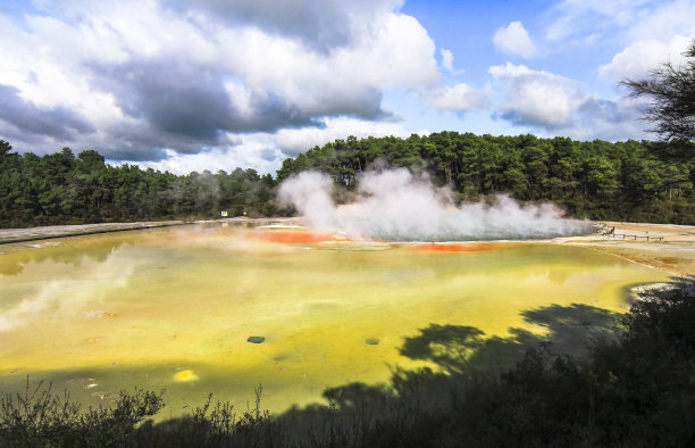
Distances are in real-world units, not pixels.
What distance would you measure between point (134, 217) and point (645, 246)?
51.2 metres

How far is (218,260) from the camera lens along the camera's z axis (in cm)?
1802

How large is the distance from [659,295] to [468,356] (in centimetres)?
773

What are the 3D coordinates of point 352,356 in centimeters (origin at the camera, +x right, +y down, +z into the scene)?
(11, 272, 753)

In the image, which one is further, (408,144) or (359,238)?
(408,144)

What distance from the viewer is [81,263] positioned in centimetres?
1798

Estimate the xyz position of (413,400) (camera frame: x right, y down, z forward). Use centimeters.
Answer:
(105, 279, 577)

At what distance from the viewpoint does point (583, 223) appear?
36375 mm

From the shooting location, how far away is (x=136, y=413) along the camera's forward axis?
15.1 feet

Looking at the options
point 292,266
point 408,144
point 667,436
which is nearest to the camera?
point 667,436

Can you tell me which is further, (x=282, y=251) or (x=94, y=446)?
(x=282, y=251)

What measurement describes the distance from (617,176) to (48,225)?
210 feet

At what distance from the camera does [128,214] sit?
152 feet

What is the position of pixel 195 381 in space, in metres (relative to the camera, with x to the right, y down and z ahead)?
(-2.74, 2.84, 6.61)

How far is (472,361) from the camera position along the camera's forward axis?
710 cm

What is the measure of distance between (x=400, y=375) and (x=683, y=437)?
4.06m

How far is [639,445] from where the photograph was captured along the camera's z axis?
3.11 meters

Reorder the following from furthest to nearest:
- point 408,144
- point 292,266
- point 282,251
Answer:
point 408,144 → point 282,251 → point 292,266

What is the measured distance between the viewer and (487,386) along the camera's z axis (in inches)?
203

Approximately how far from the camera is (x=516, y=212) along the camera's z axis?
1564 inches

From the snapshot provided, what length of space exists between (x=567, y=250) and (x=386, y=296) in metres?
14.5

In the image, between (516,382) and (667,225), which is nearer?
(516,382)

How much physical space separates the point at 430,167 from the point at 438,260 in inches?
1421
